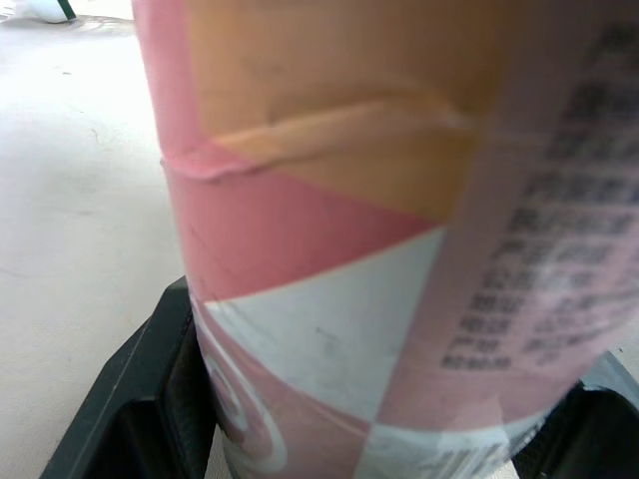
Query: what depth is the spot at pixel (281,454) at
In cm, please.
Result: 6 cm, roughly.
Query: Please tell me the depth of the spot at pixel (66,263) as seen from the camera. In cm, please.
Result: Roughly 11 cm from the viewpoint.
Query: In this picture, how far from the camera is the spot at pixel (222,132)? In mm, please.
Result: Depth: 48 mm.
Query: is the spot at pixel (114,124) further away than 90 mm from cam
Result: Yes.
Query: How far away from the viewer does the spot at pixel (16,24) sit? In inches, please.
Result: 9 in or so.
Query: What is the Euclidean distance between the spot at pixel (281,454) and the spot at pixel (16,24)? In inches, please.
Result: roughly 12 in
